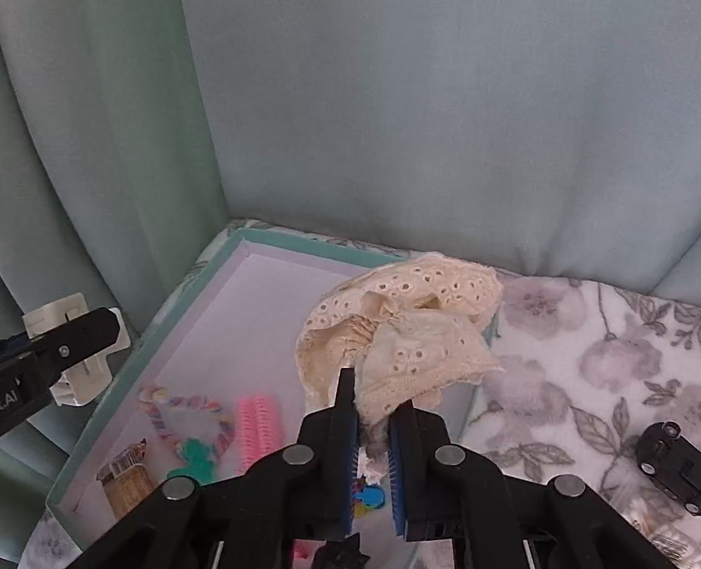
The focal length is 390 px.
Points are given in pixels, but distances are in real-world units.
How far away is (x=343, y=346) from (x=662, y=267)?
0.850 feet

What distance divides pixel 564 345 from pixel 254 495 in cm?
25.1

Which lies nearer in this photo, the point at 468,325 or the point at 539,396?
the point at 468,325

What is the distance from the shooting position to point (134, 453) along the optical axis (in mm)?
215

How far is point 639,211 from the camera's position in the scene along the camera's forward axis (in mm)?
201

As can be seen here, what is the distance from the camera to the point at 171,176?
306mm

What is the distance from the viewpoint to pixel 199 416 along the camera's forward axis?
25.6 cm

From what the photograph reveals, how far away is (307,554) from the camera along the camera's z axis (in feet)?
0.603

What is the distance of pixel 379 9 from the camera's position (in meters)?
0.173

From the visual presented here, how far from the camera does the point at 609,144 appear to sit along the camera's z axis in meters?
0.180

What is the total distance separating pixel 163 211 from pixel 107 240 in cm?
6.6

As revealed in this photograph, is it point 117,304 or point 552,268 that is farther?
point 117,304

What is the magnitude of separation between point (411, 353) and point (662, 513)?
217mm

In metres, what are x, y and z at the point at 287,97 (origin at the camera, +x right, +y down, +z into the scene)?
(-0.044, -0.128, 0.241)

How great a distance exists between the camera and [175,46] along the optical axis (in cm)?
24.6

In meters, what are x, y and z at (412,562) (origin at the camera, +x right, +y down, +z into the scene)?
(0.032, 0.155, 0.174)

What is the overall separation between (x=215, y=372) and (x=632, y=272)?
1.091ft

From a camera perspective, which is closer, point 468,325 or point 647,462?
point 468,325

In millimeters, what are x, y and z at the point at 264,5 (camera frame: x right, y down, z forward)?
(-54, -169, 188)

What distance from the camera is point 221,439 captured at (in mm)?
236

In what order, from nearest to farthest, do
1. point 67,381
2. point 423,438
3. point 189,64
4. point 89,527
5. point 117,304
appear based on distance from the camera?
point 423,438, point 67,381, point 89,527, point 189,64, point 117,304

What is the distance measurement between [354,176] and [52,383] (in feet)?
0.776

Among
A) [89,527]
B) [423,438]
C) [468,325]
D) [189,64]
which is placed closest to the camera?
[423,438]
